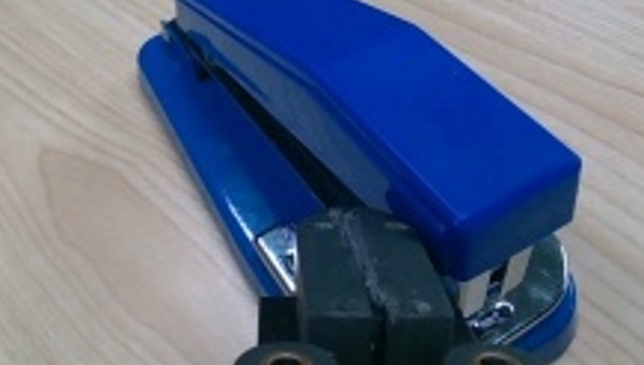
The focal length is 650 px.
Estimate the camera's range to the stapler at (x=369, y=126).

~0.097 m

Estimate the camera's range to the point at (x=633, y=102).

~0.179 m

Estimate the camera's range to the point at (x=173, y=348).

~0.138 m

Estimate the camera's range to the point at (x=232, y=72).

~0.162 m

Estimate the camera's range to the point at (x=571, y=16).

~0.205 m

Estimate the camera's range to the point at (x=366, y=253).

~0.088 m

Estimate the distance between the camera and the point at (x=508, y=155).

~0.091 m

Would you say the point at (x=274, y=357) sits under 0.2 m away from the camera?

Yes

